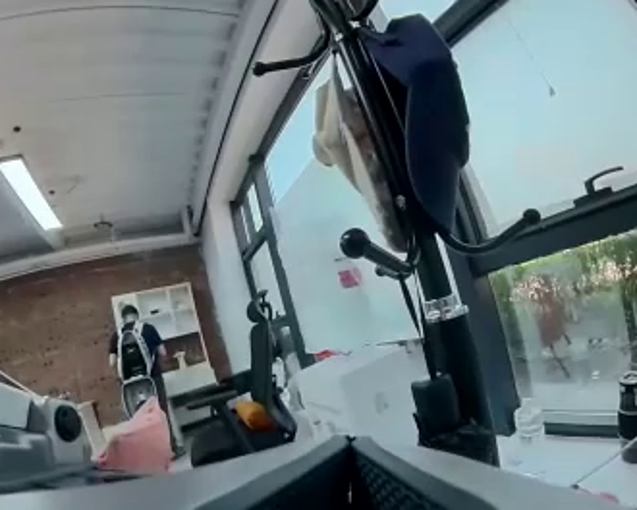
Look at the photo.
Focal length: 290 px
Operator: Estimate depth: pixel (x=446, y=311). Use m. Tell me briefly.
Robot: Approximately 0.27 m.
Operator: closest to cam between pixel (x=249, y=387) and pixel (x=278, y=155)? Tell me briefly.
Robot: It looks like pixel (x=249, y=387) is nearer.
Operator: the camera and pixel (x=211, y=201) more than 5 m apart?
Robot: No
Operator: I'm trying to figure out if pixel (x=166, y=161) or pixel (x=365, y=91) is closer to the camera. Which? Tell me briefly.
Robot: The closer one is pixel (x=365, y=91).
Operator: Work out how far pixel (x=485, y=74) is from the camera's viewpoint. Use m. Tell me briefly.
Robot: It's 0.81 m away.
